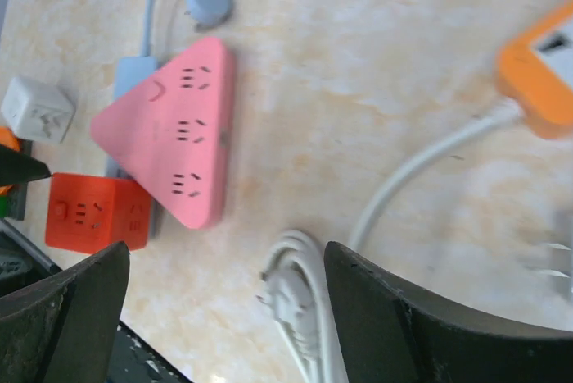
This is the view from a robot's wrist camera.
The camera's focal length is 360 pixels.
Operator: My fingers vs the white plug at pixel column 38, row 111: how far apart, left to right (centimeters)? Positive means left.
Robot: 22.4
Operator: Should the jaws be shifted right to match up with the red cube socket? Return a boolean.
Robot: False
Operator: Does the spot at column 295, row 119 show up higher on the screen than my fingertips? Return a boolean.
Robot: True
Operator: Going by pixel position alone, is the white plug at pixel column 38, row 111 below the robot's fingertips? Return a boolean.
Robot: False
